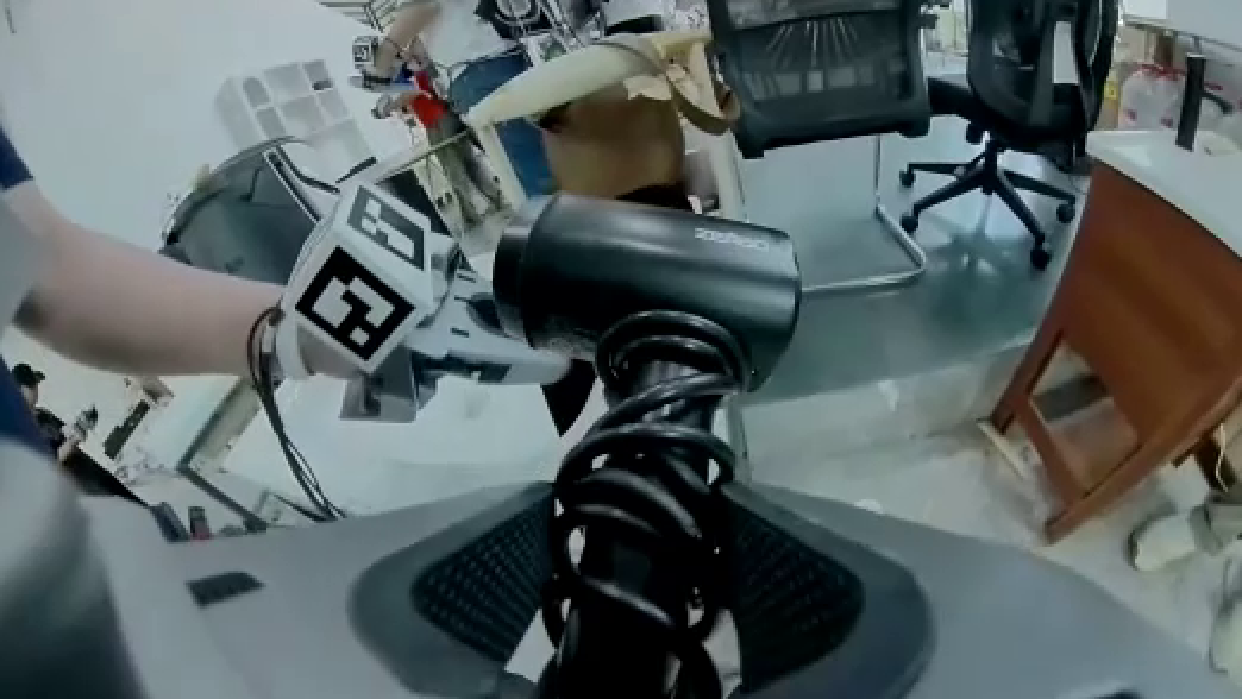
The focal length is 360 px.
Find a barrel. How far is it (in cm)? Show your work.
Position in the image: (650, 284)
Opposite edges: (492, 254), (795, 317)
Span in the image = sqrt((795 - 492)^2 + (317 - 254)^2) = 309 px
Real span ≈ 11.0 cm
Depth = focal length * real span / span in the image = 360 * 11.0 / 309 = 12.8 cm
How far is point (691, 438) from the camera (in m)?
0.10
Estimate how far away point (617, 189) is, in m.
0.63
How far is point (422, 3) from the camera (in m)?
0.69
